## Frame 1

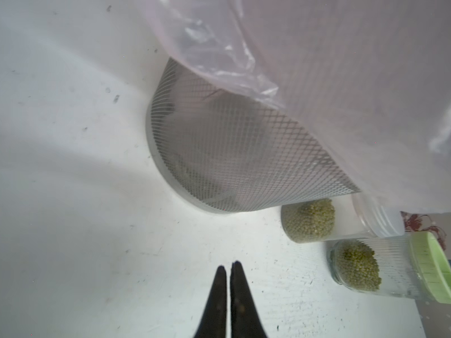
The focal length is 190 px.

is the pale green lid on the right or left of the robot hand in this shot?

right

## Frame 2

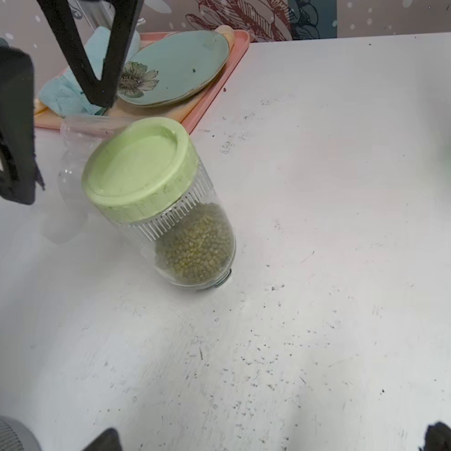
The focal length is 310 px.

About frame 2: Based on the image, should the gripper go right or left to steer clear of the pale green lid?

right

